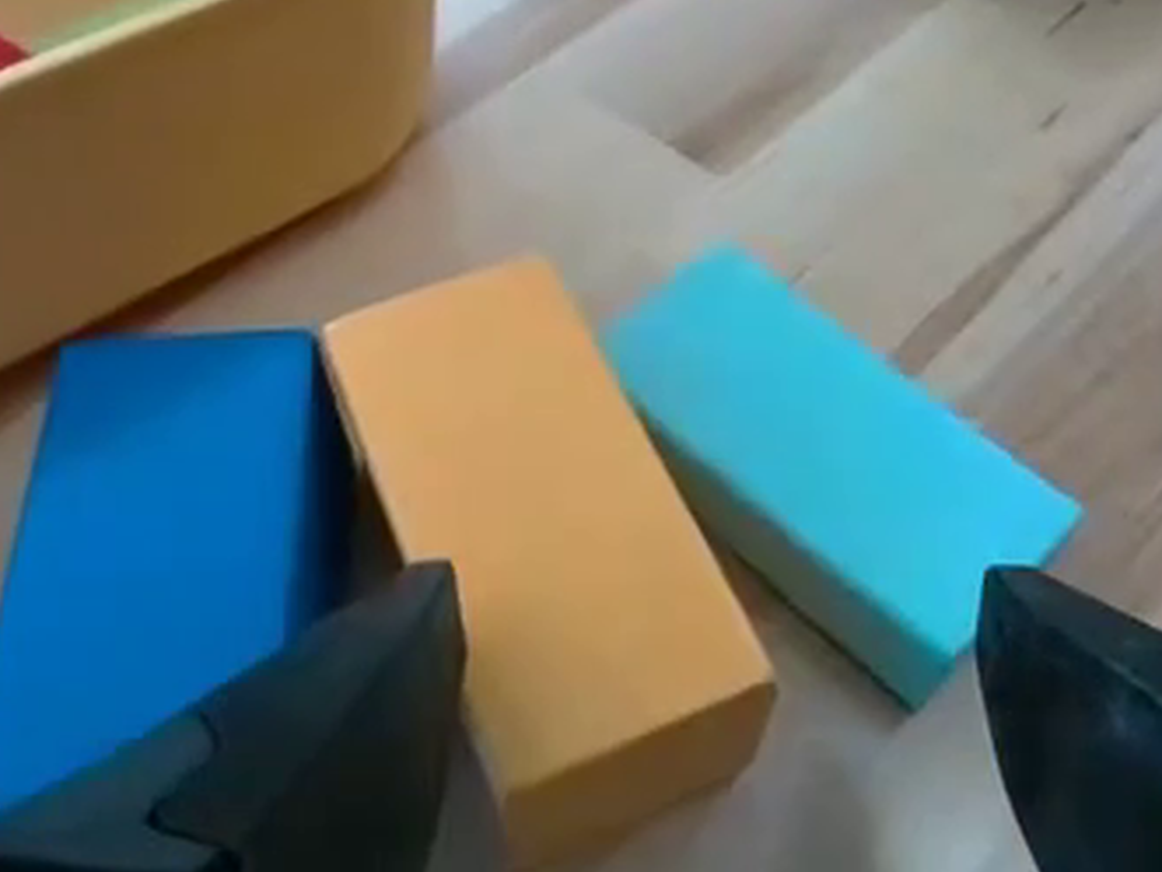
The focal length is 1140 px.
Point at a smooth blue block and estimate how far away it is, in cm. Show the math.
Pixel: (848, 485)
Opposite edges: (735, 551), (892, 368)
Size in pixels = sqrt((892 - 735)**2 + (551 - 368)**2) = 241 px
Physical size ~ 3.1 cm
Depth = focal length * physical size / size in pixels = 1140 * 3.1 / 241 = 14.7 cm
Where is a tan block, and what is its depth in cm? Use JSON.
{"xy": [614, 674], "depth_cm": 10.8}
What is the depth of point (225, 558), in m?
0.12
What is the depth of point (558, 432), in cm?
12.3
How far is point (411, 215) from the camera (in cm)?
18.2
